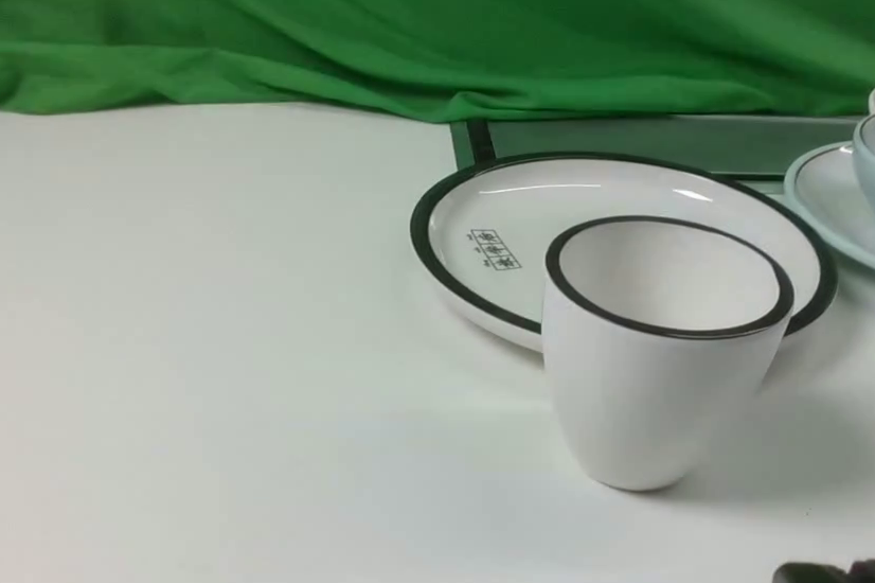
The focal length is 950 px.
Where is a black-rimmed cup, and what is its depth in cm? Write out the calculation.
Location: (668, 297)
Endpoints: (657, 488), (673, 218)
Apparent span = √((673 - 657)² + (488 - 218)²) = 270 px
Real span ≈ 9.1 cm
Depth = focal length × real span / apparent span = 950 × 9.1 / 270 = 32.0 cm
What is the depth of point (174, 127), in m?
0.55
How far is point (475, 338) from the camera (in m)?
0.40
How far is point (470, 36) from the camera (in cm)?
59.4
